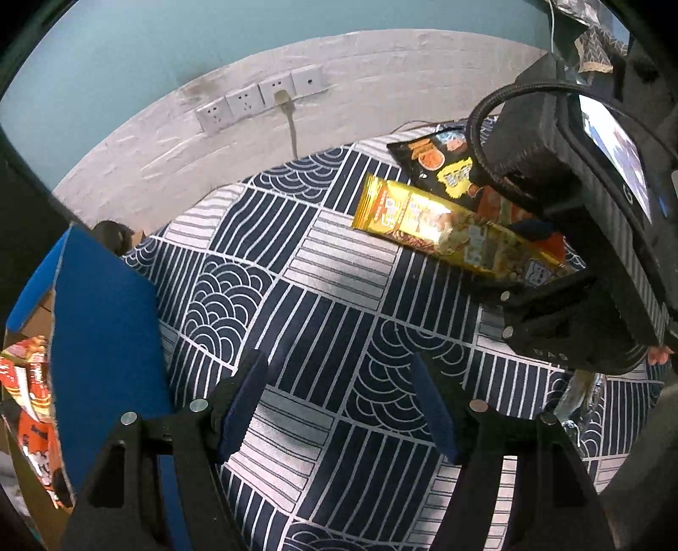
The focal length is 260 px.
| viewer distance to pixel (205,158) | 60.1 centimeters. |
| pixel (126,277) depth estimate | 16.6 centimeters. |
| nearer to lens (pixel (203,246) / pixel (456,469)) | Pixel (456,469). |
| pixel (520,275) depth from viewpoint | 15.3 centimeters. |
| more distant of pixel (308,201) / pixel (482,307) | Pixel (308,201). |
